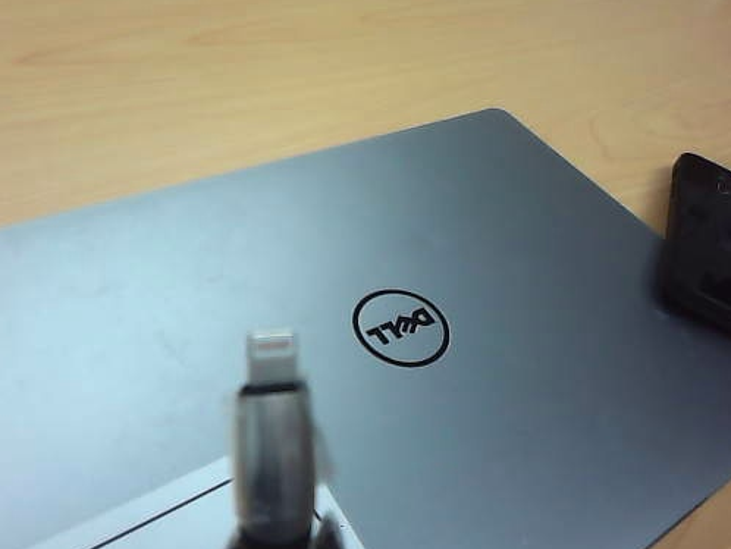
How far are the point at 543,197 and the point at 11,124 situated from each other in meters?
0.281

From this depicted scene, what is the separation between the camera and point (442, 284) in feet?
0.961

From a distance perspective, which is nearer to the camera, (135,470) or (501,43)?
(135,470)

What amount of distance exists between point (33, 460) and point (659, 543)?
0.220 metres

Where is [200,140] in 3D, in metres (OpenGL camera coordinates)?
(-0.091, 0.074, -0.367)

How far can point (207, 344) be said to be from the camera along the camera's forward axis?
0.247 meters

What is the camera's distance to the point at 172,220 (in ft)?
0.943

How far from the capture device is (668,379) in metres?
0.280

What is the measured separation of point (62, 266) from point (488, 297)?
175mm

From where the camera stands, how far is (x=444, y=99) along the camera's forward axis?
44.7 cm

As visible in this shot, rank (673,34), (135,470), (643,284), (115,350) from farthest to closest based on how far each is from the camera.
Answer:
1. (673,34)
2. (643,284)
3. (115,350)
4. (135,470)

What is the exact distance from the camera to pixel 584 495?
0.768 ft

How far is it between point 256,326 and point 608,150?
0.949 feet

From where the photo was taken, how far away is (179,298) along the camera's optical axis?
258mm

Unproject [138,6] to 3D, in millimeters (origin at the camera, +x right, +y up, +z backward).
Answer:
(-156, 184, -458)

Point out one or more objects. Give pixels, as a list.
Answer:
- charging cable [270,423]

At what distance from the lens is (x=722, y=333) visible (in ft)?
1.002

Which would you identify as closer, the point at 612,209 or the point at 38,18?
the point at 612,209
